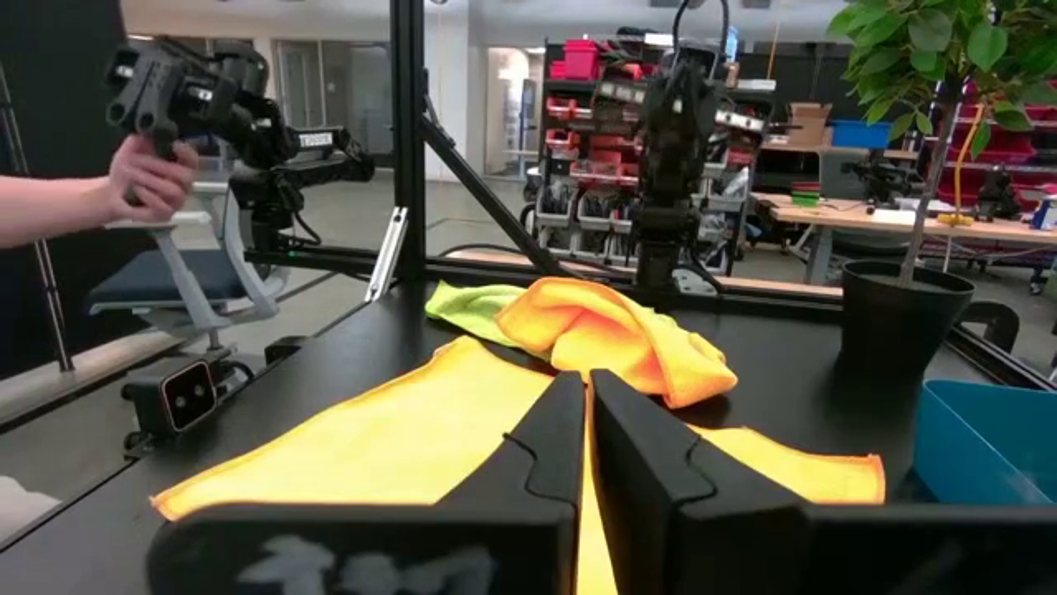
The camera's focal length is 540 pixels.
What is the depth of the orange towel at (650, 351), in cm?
52.2
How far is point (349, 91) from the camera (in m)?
5.078
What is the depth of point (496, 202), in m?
0.748
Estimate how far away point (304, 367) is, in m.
0.507
